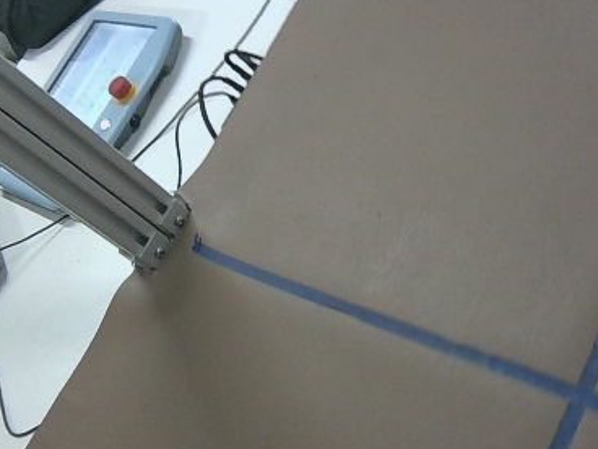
From the lens, the spot at pixel column 54, row 0 is about 1191 millimeters away.
Straight-line distance, the spot at pixel column 215, row 104 to the spot at pixel column 54, row 0: 494 millimeters.
Given the spot at pixel column 215, row 104 and the spot at pixel column 285, row 124, the farther one from the lens is the spot at pixel column 215, row 104.
Of the spot at pixel column 572, row 305 and the spot at pixel column 278, row 357, the more distant from the viewpoint is the spot at pixel column 278, row 357.
The distance from the camera to the spot at pixel column 512, row 254 is 485 millimeters.
